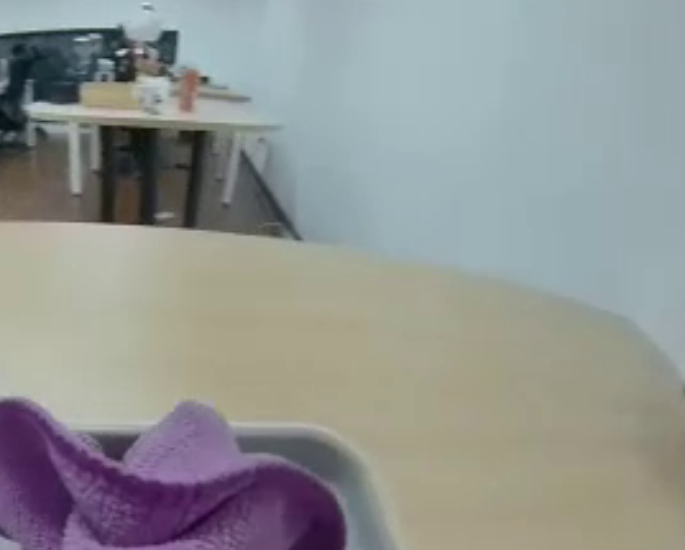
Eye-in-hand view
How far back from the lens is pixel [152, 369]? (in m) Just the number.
0.182

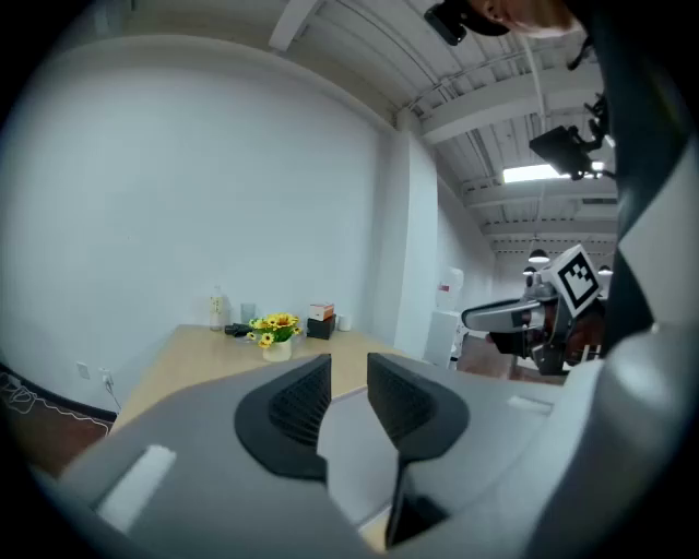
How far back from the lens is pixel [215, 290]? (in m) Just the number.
0.687

